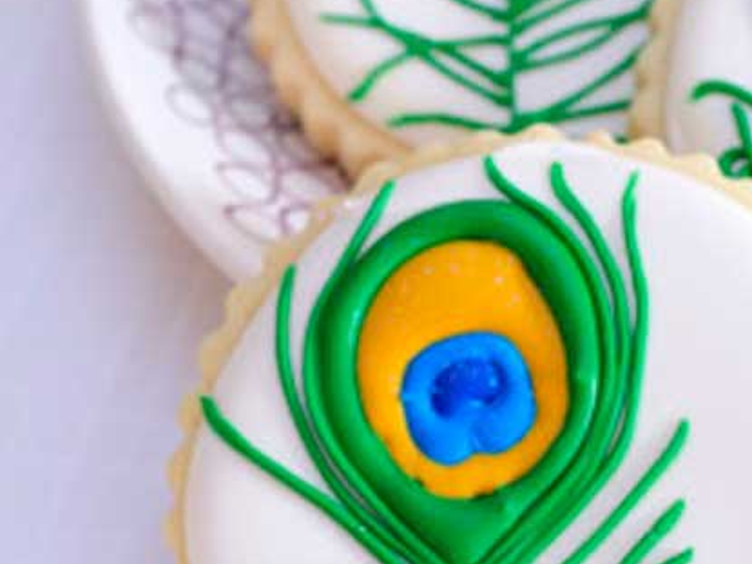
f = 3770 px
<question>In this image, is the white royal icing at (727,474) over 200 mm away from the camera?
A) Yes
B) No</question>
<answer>A) Yes</answer>
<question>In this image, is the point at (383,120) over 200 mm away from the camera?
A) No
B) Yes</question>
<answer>B) Yes</answer>
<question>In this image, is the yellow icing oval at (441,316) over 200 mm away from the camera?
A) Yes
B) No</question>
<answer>A) Yes</answer>
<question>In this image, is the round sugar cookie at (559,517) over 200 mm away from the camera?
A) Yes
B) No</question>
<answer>A) Yes</answer>
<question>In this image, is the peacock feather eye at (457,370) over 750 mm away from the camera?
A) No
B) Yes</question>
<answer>A) No</answer>
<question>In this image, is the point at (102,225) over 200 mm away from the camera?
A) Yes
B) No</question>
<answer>A) Yes</answer>
